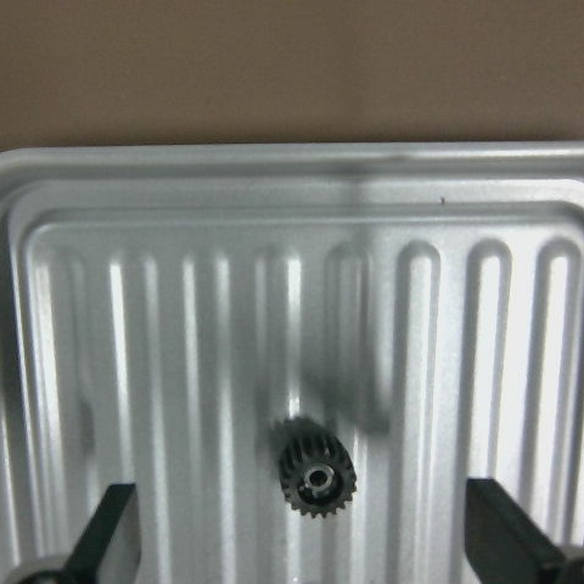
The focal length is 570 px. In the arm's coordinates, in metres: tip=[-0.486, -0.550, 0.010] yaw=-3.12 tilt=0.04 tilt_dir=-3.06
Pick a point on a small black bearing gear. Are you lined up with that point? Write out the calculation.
Small black bearing gear: pixel (318, 475)
Going straight down, the gripper lands at: (298, 495)
Gap right in the image ~ 0.006 m
Gap up in the image ~ 0.004 m
Image right, in the arm's axes = (cos(yaw), sin(yaw)) = (cos(-3.12), sin(-3.12)) = (-1.000, -0.022)
Image up, in the arm's axes = (-sin(yaw), cos(yaw)) = (0.022, -1.000)
Move = gap right * image right + gap up * image up = 0.006 * (-1.000, -0.022) + 0.004 * (0.022, -1.000) = (-0.006, -0.004) m
Goal = tip + move = (-0.486, -0.550) + (-0.006, -0.004) = (-0.492, -0.554) m
Length of the move = sqrt((-0.006)**2 + (-0.004)**2) = 0.007 m
Lined up (within 0.02 m)? 0.007 < 0.02, so yes
